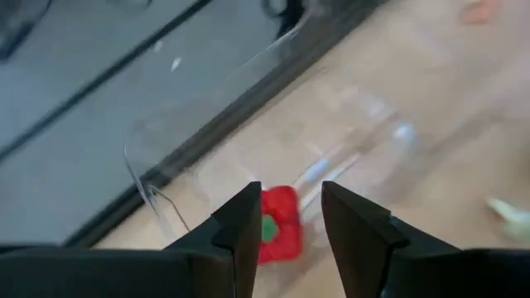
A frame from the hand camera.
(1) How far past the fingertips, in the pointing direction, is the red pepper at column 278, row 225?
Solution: 87 millimetres
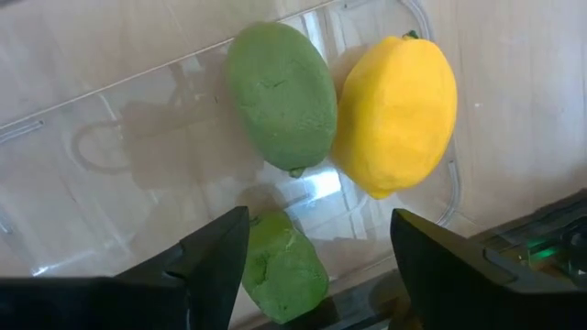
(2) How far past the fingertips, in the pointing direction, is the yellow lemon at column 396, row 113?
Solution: 22 millimetres
